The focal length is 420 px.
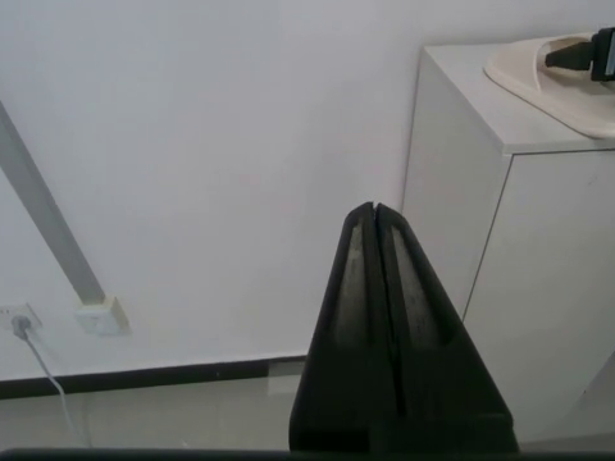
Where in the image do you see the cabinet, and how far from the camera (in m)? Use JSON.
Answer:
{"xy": [573, 256], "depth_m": 0.387}

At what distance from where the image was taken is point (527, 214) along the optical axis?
0.34 metres

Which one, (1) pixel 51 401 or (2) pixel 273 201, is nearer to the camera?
(2) pixel 273 201

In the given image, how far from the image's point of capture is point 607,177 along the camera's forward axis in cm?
32.7

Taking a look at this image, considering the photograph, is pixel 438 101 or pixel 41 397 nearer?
pixel 438 101

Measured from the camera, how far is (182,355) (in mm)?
879

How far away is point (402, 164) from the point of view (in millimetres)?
621

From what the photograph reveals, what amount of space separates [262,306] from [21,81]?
497 mm

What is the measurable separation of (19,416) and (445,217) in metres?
0.96

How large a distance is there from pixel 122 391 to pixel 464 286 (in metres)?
0.81

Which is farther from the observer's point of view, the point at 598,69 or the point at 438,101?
the point at 438,101

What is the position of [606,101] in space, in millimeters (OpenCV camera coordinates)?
(241, -104, 316)

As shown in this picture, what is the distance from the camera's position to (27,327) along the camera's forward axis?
2.597ft

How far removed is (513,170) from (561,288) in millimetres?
186

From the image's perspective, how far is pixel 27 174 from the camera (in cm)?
59.0

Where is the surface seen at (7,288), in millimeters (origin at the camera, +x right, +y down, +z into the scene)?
(-503, 98, 730)

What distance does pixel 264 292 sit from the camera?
0.78m

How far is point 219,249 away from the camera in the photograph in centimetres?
70.4
